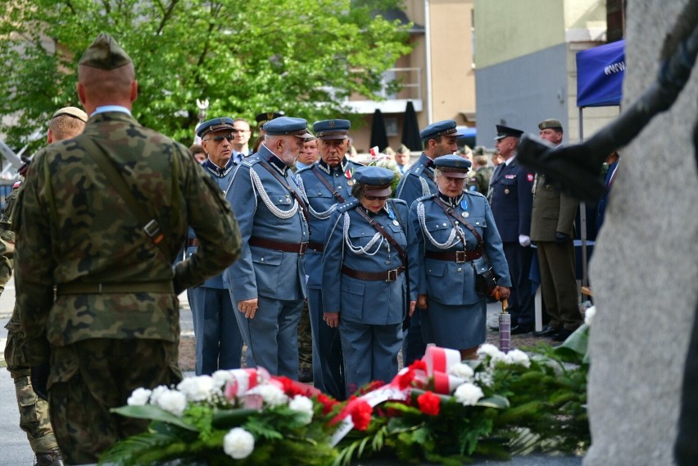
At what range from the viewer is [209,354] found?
7.78 m

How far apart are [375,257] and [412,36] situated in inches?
1377

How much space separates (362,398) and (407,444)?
1.21ft

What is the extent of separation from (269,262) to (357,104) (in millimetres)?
33422

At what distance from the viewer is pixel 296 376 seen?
7402 millimetres

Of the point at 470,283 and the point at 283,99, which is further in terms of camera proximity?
the point at 283,99

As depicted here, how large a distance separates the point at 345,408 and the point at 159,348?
735 mm

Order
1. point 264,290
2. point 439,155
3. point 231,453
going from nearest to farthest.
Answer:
1. point 231,453
2. point 264,290
3. point 439,155

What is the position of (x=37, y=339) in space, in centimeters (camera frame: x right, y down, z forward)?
(-116, 40, 418)

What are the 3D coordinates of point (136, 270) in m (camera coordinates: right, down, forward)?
(-0.77, 0.14, 4.08)

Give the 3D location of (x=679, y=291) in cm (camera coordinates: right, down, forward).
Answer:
(96, 17, 324)

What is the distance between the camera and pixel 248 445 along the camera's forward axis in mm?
3740

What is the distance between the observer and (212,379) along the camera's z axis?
4.09 meters

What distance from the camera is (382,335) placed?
294 inches

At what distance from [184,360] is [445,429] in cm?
623

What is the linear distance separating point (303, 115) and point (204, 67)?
2.53m

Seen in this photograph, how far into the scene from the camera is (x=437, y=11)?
1572 inches

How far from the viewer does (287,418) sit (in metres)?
3.95

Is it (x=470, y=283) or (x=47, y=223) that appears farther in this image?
(x=470, y=283)

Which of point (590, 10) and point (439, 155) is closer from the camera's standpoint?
point (439, 155)

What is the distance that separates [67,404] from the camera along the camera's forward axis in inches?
163

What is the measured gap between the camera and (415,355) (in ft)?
28.3

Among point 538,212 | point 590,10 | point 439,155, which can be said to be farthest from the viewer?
point 590,10
